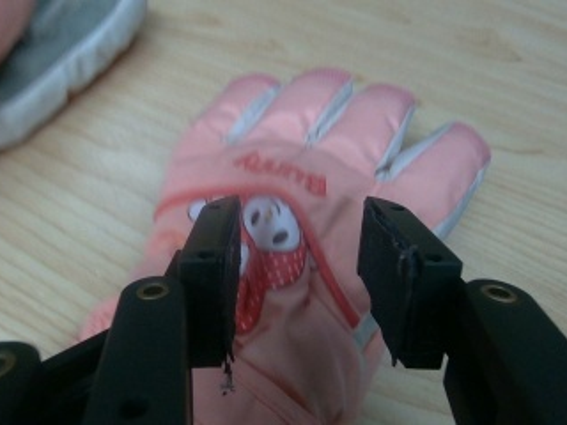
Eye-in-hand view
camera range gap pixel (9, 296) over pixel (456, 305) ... 0.065 meters
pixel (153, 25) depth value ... 0.203 meters
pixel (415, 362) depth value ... 0.080 meters
